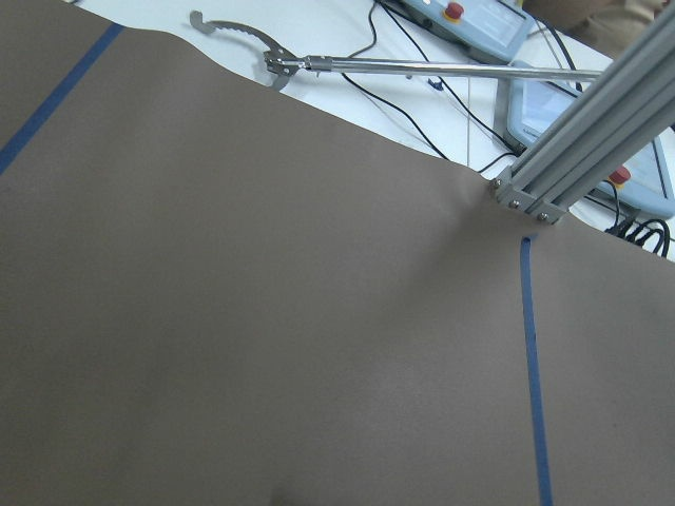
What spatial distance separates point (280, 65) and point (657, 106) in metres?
0.411

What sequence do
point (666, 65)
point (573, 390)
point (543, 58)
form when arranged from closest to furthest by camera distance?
1. point (666, 65)
2. point (573, 390)
3. point (543, 58)

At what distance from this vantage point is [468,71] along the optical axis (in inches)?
28.11

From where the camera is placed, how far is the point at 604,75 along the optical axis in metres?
0.372

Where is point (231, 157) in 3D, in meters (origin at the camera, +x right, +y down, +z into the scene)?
(-0.084, -0.077, 0.385)

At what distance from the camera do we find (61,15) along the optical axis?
1.311ft

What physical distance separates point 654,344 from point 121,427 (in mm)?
449

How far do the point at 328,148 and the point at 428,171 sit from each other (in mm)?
99

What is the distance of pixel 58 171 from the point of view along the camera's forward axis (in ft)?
1.064

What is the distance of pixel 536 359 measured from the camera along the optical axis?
0.388m

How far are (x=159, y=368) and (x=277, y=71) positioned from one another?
441mm

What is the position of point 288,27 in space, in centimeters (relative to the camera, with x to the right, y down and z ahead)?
(-7.1, -32.6, 70.0)

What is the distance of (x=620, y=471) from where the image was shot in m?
0.361

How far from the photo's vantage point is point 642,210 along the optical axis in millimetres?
720

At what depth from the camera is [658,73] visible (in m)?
0.346

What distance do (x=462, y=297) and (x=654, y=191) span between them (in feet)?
1.769

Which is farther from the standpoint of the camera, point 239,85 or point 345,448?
point 239,85

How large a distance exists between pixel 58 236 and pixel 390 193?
0.256 metres

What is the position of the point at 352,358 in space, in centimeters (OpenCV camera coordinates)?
(1.0, 6.9, 33.0)

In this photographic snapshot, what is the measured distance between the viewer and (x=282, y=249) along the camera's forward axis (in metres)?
0.356

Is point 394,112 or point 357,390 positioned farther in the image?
point 394,112

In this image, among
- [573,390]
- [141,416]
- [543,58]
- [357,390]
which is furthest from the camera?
[543,58]

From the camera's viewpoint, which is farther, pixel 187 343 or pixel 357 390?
pixel 357 390
